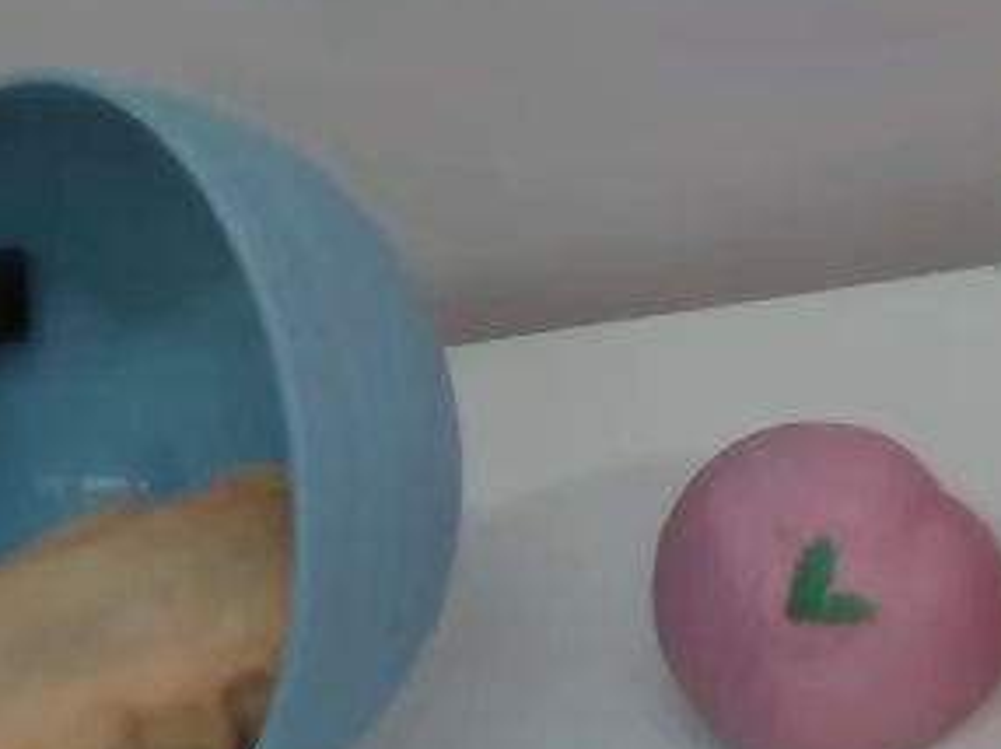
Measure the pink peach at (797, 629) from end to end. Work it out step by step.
True size: about 6.2 cm
Edges: (705, 722), (940, 487)
Size in pixels = sqrt((940 - 705)^2 + (722 - 487)^2) = 332 px
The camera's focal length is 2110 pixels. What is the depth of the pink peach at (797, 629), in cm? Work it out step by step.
Distance from the camera = focal length * true size / size in pixels = 2110 * 6.2 / 332 = 39.4 cm
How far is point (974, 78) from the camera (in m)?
0.509
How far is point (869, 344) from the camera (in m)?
0.498
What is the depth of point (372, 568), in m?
0.343
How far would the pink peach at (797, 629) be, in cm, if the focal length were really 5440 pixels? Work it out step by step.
Distance from the camera = focal length * true size / size in pixels = 5440 * 6.2 / 332 = 101.6 cm
